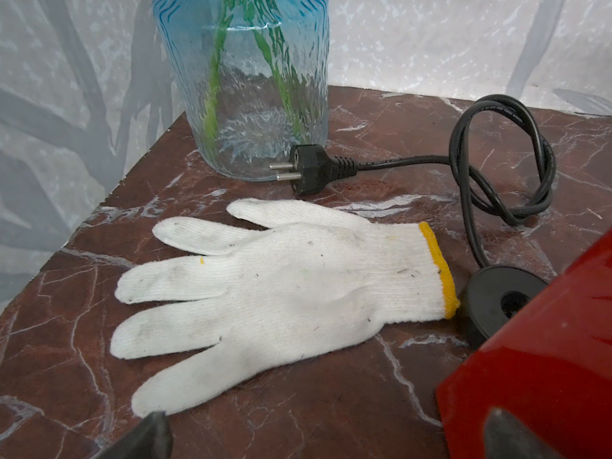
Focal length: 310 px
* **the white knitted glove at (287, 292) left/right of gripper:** left
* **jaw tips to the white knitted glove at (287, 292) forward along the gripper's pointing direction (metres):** 0.100
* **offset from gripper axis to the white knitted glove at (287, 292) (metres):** left by 0.025, down by 0.022
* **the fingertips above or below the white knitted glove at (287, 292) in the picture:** below
